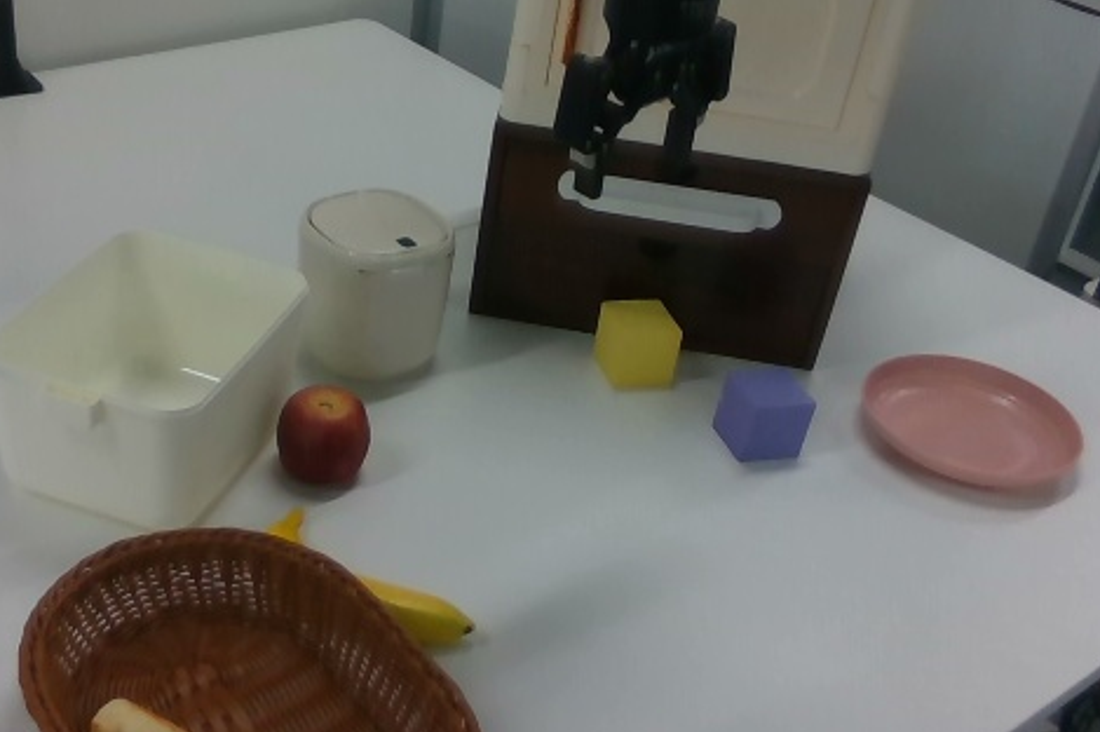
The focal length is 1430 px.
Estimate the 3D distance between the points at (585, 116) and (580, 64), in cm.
3.3
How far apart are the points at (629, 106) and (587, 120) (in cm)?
3.5
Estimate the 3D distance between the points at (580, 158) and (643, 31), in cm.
9.8
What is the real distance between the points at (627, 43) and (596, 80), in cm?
3.5
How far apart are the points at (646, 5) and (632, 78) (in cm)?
5.3
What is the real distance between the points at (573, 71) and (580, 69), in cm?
0.6
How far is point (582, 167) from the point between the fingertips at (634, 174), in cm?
6.1
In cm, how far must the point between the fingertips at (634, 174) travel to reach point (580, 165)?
6.1
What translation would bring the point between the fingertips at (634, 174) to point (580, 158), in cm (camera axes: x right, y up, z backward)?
-4.4, 0.5, 4.4
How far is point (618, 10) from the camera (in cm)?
92.8
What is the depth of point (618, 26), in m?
0.932
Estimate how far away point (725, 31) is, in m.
0.985
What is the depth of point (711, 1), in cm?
91.8
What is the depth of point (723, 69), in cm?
100.5
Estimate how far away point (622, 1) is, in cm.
92.1
